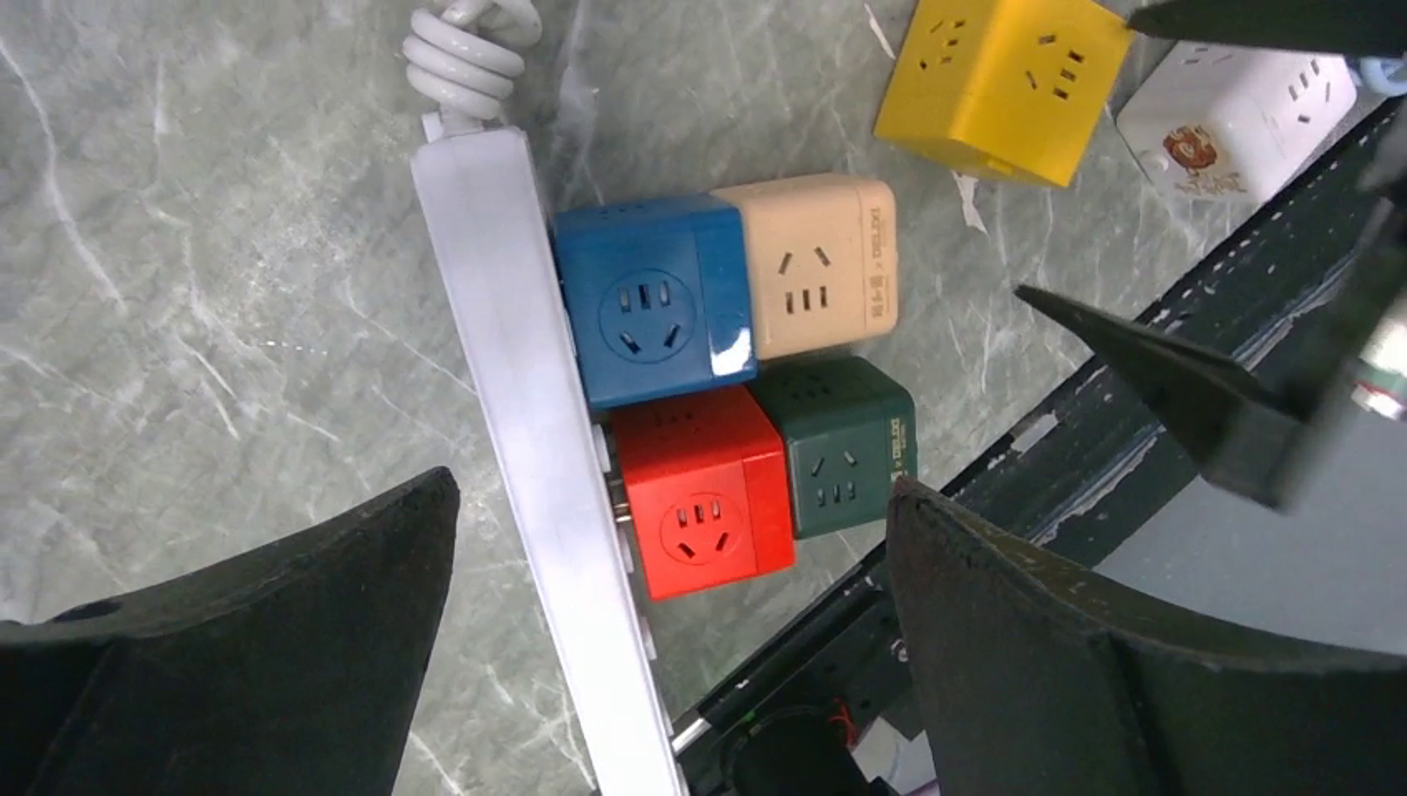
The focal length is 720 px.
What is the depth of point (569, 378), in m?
0.213
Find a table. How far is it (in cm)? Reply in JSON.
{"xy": [199, 332], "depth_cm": 25.0}
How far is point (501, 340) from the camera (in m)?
0.203
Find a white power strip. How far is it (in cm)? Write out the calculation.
Position in the image: (528, 382)
Edges: (500, 467), (594, 445)
Span in pixels = sqrt((594 - 500)^2 + (467 - 445)^2) = 97 px
Actual span: about 2.9 cm
Depth = focal length * actual span / span in pixels = 720 * 2.9 / 97 = 21.5 cm
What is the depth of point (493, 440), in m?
0.215
